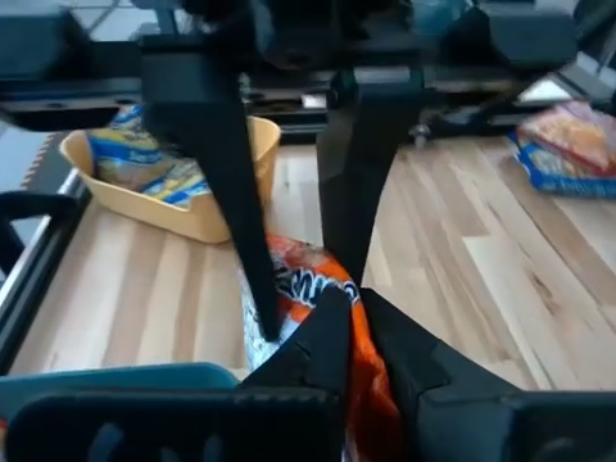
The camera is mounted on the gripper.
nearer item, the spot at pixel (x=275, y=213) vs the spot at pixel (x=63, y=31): spot at pixel (x=63, y=31)
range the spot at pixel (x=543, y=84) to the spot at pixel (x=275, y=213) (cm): 52
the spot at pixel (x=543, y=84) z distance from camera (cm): 67
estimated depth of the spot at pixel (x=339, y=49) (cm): 12
